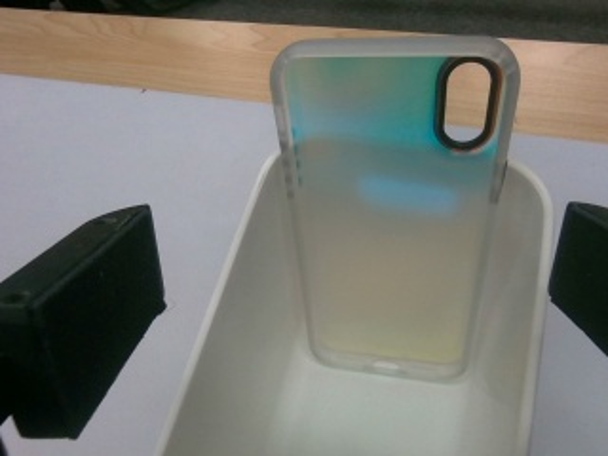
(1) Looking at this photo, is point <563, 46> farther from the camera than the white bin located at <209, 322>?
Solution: Yes.
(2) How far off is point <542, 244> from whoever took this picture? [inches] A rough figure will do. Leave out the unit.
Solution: 4
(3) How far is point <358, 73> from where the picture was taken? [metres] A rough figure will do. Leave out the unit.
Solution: 0.12
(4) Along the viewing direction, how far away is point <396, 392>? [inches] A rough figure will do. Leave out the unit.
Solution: 8
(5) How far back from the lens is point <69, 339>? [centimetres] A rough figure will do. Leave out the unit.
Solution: 6
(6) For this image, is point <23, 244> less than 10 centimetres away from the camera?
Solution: No.
